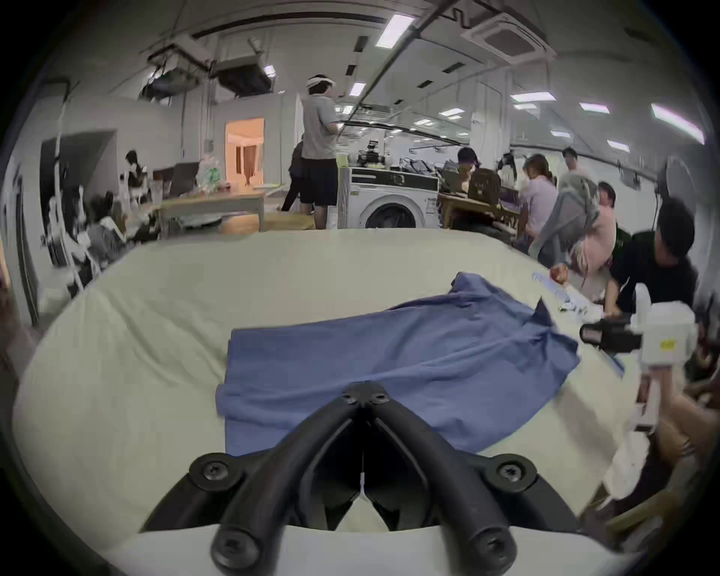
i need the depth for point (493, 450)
Approx. 7.2in
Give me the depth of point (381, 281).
Approx. 21.0in
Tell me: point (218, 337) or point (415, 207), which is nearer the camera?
Point (218, 337)
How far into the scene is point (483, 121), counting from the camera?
Approx. 166.3in
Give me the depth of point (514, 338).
Approx. 13.5in
